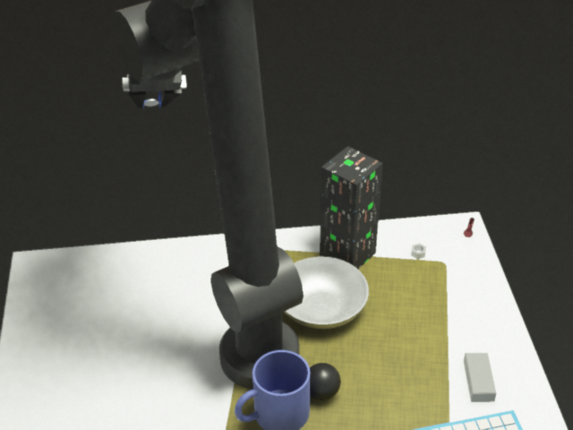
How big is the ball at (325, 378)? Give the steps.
Physical size ≈ 5.5 cm
Endpoints: (325, 363), (325, 399)
Size in the image = 399 - 363 = 36 px
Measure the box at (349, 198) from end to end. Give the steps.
Physical size ≈ 20.0 cm
Endpoints: (345, 261), (353, 149)
Size in the image = √((353 - 345)² + (261 - 149)²) = 112 px
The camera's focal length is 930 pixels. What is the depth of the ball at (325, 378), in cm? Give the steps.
Depth = focal length · physical size / size in the image = 930 · 5.5 / 36 = 142.1 cm
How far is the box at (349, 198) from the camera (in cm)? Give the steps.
Depth = focal length · physical size / size in the image = 930 · 20.0 / 112 = 166.1 cm
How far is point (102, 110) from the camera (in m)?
3.25
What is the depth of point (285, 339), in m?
1.48
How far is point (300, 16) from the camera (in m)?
3.72
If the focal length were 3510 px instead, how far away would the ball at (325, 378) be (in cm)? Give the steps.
Depth = focal length · physical size / size in the image = 3510 · 5.5 / 36 = 536.2 cm
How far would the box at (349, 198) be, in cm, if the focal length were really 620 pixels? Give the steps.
Depth = focal length · physical size / size in the image = 620 · 20.0 / 112 = 110.7 cm
